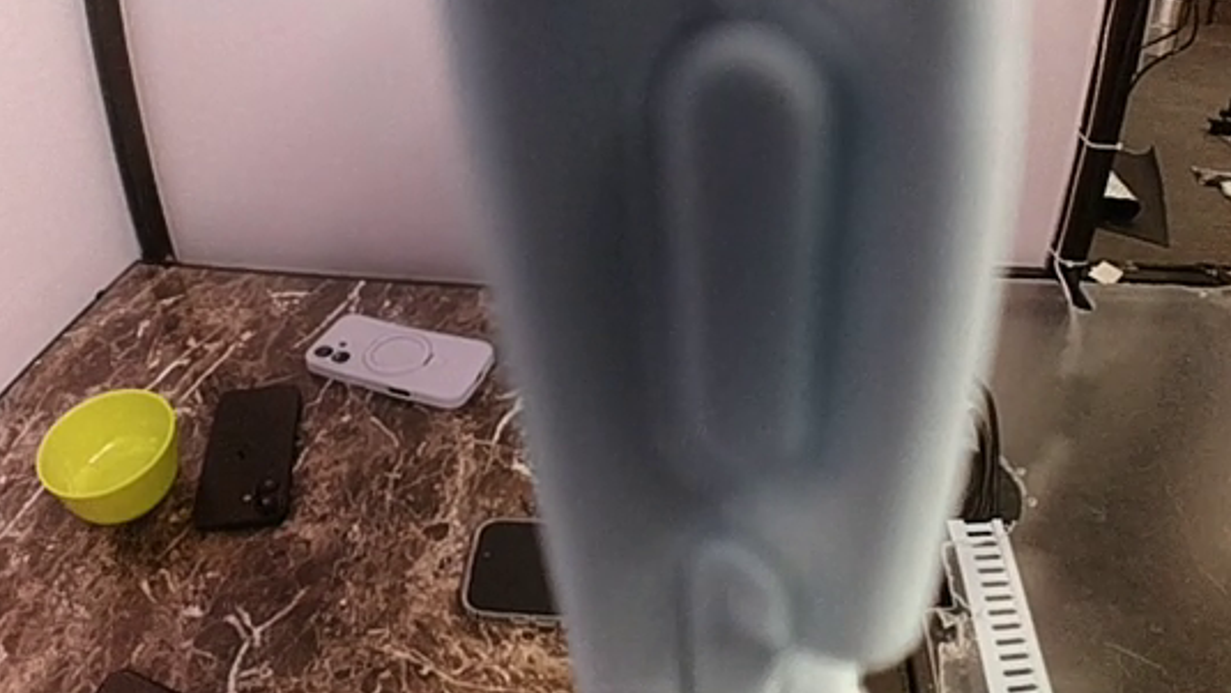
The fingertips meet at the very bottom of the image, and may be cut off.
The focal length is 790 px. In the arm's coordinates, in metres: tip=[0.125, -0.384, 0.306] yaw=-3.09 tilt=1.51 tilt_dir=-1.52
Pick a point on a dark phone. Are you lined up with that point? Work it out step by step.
Dark phone: pixel (505, 585)
Where the gripper would land if lowered straight down: below the image
Error right in the image ≈ -0.099 m
Error up in the image ≈ 0.228 m
Image right, in the arm's axes = (cos(yaw), sin(yaw)) = (cos(-3.09), sin(-3.09)) = (-0.999, -0.052)
Image up, in the arm's axes = (-sin(yaw), cos(yaw)) = (0.052, -0.999)
Move = error right × image right + error up × image up = -0.099 × (-0.999, -0.052) + 0.228 × (0.052, -0.999) = (0.111, -0.223) m
Goal = tip + move = (0.125, -0.384) + (0.111, -0.223) = (0.236, -0.607) m
Distance to move = √(0.111² + (-0.223)²) = 0.249 m
Lined up (within 0.02 m)? 0.249 ≥ 0.02, so no
